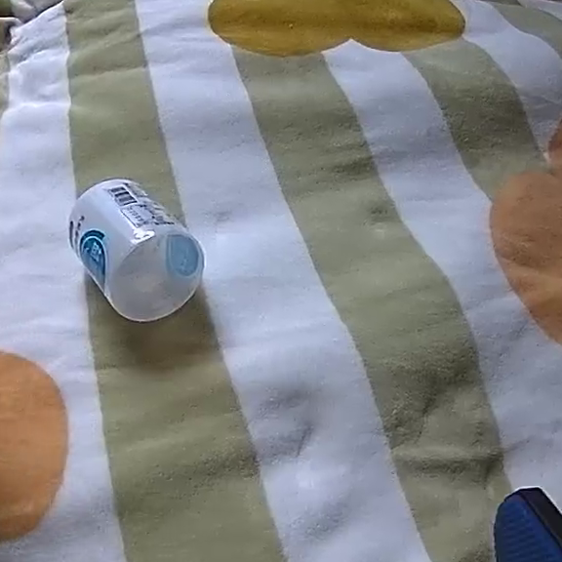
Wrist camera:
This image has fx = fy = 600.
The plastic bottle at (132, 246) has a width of 5.5 centimetres.
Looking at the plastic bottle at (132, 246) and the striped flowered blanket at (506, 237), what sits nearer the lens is the plastic bottle.
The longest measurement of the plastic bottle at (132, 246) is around 8.9 centimetres.
